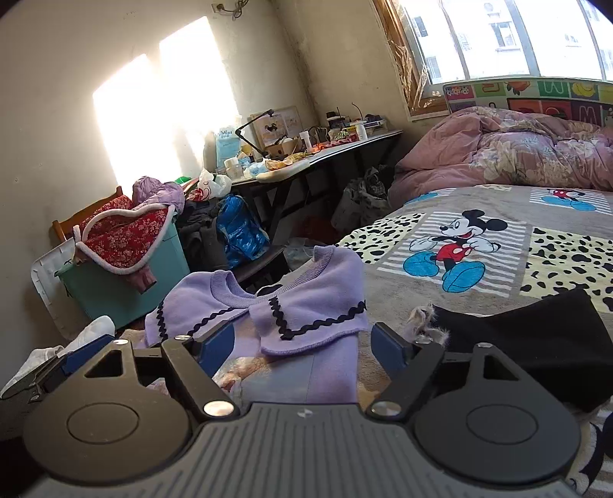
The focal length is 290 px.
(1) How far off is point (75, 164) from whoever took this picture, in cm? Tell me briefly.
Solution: Point (75, 164) is at a depth of 100 cm.
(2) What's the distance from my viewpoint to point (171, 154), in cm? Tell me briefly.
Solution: From the viewpoint of this photo, point (171, 154) is 133 cm away.
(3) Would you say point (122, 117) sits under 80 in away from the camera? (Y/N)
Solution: Y
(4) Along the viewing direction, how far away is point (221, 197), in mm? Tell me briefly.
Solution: From where the picture was taken, point (221, 197) is about 1165 mm away.
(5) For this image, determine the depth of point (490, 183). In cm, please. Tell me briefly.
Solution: Point (490, 183) has a depth from the camera of 89 cm.
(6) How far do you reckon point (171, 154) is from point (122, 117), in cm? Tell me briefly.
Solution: Point (171, 154) and point (122, 117) sit about 36 cm from each other.
